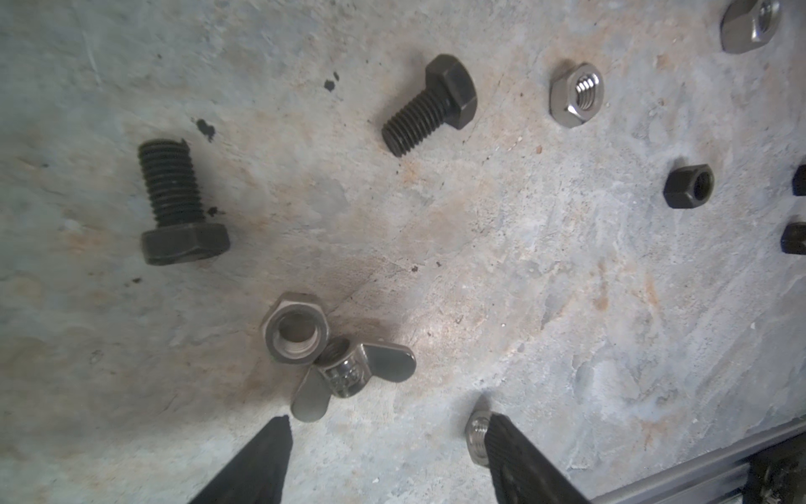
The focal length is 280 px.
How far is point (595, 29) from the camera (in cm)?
13.5
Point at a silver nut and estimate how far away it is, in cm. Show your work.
Position in the image: (577, 90)
Endpoints: (564, 75), (591, 118)
Size in the image = √((591 − 564)² + (118 − 75)²) = 51 px
Physical size ≈ 2.3 cm
Depth = focal length × physical size / size in the image = 280 × 2.3 / 51 = 12.6 cm
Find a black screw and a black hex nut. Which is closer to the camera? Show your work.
Black screw: pixel (186, 238), depth ≈ 8.4 cm
Black hex nut: pixel (689, 182), depth ≈ 15.6 cm
Depths: 8.4 < 15.6
Closer to the camera: black screw
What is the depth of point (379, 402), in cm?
13.6
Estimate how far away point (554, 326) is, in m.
0.160
